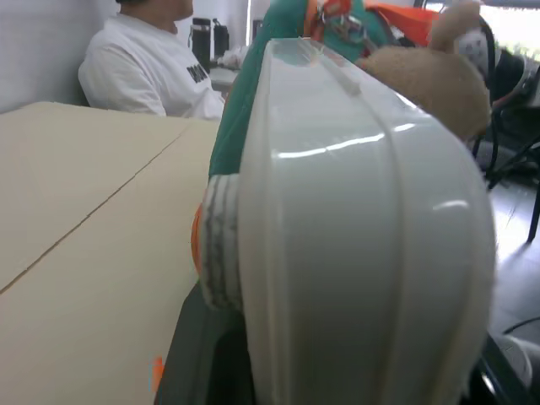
**Question:** I want to know how far pixel (174, 42) is from the camera. Answer in centimetres. Leave out the unit.
**Answer:** 88.1

**Question:** I want to know how far pixel (383, 374) is from the camera. Answer in centimetres. Leave out the unit.
**Answer:** 6.3

**Question:** I want to know how far pixel (119, 58) is from the camera. Answer in centimetres. Leave out the unit.
**Answer:** 79.1

**Question:** I want to know how far pixel (148, 89) is from the camera. Answer in centimetres. Leave out the unit.
**Answer:** 81.6

**Question:** I want to know how far pixel (260, 311) is from the camera. Answer in centimetres. Leave out the unit.
**Answer:** 6.0

**Question:** I want to know how far pixel (390, 390) is from the camera. Answer in centimetres. Leave out the unit.
**Answer:** 6.4

**Question:** Checking: how far is pixel (282, 144) from my camera right now? Answer in centimetres. Leave out the unit.
**Answer:** 6.4

**Question:** Calculate the distance from pixel (282, 144) to pixel (260, 311). Answer in centimetres. Leave out the unit.
**Answer:** 3.2

